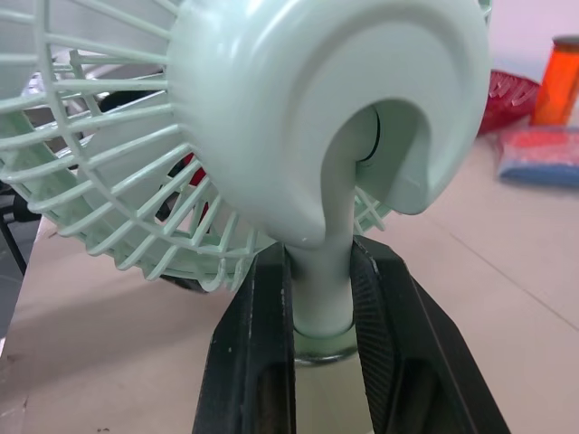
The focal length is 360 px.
Comparing how far the spot at (x=131, y=142) and the spot at (x=107, y=348) are from the camera, the farther is the spot at (x=107, y=348).
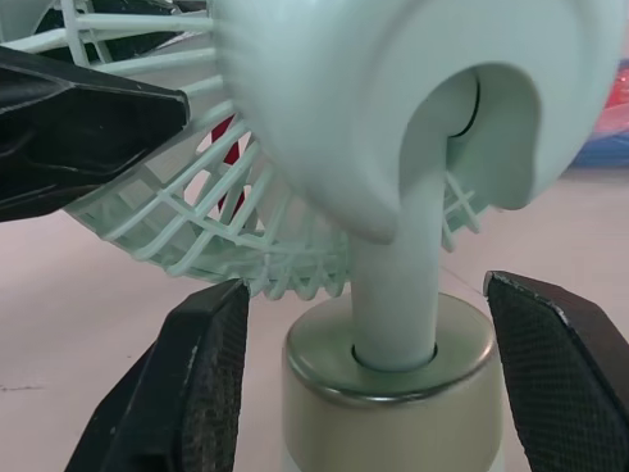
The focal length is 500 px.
Comparing how far the spot at (x=606, y=78) and the spot at (x=194, y=109) are from the camera, the farther is the spot at (x=194, y=109).
